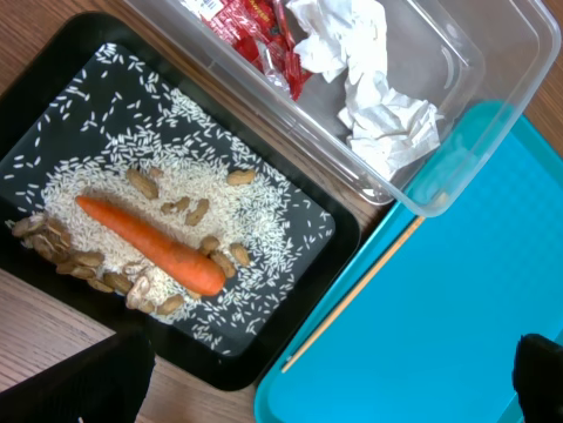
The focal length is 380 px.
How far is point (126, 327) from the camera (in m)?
0.308
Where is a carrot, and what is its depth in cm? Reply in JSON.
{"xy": [150, 244], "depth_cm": 30.0}
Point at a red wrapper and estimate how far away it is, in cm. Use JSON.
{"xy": [251, 28], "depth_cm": 30.4}
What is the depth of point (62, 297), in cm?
28.6
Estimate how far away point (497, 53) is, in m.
0.349
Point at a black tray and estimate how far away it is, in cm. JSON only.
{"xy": [28, 118], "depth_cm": 28.2}
